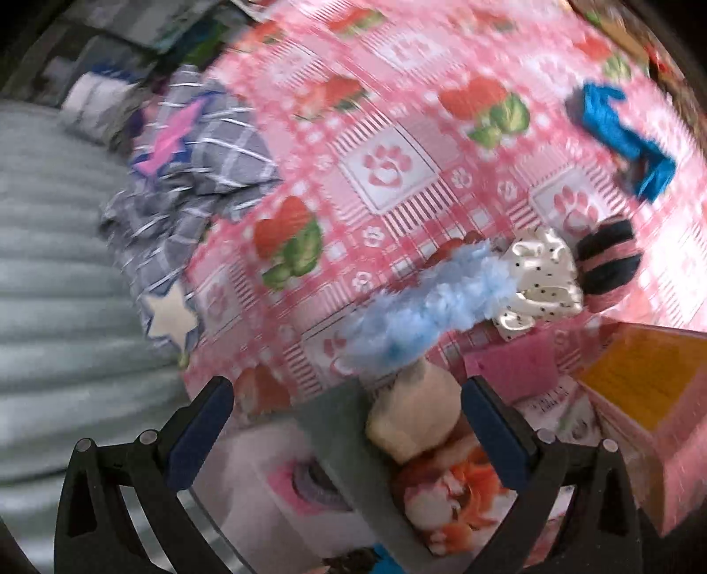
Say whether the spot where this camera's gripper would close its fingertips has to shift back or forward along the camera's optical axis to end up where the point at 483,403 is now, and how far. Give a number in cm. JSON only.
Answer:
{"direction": "back", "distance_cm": 4.6}

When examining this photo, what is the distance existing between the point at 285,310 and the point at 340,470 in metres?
0.164

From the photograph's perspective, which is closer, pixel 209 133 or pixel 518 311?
pixel 518 311

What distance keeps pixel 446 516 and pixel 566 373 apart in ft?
0.471

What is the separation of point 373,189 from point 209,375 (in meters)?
0.295

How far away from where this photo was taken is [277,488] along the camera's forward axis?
242 millimetres

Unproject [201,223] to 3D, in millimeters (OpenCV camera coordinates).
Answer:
(-181, -97, 294)

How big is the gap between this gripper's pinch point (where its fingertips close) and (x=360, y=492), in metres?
0.086

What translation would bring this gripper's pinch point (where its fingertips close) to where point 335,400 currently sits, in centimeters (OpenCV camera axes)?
(-0.8, 3.7, 5.6)

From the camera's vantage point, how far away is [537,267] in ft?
0.443

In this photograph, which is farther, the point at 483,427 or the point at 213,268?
the point at 213,268

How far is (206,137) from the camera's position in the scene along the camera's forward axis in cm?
22.7

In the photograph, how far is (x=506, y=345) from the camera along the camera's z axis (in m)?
0.168

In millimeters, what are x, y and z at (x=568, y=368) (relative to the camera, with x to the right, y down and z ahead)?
(178, 54, 160)

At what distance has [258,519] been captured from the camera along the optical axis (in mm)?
238

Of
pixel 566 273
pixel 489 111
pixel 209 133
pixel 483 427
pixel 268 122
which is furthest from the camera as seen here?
pixel 268 122

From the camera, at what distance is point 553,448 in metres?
0.055

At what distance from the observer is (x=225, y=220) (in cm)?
30.2

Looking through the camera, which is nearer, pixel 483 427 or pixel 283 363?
pixel 483 427

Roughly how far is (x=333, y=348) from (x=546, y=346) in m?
0.179

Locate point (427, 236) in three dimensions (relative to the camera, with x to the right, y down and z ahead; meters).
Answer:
(0.065, -0.052, 0.210)

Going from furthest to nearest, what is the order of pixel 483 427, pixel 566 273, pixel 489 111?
pixel 489 111 → pixel 566 273 → pixel 483 427

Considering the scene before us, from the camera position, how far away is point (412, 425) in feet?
0.562

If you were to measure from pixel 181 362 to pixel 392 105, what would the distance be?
0.420 m

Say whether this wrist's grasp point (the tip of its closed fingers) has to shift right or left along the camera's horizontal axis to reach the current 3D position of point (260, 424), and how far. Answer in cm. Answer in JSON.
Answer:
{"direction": "left", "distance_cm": 5.7}

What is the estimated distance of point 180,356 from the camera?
336 mm

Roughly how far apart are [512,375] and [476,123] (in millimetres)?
215
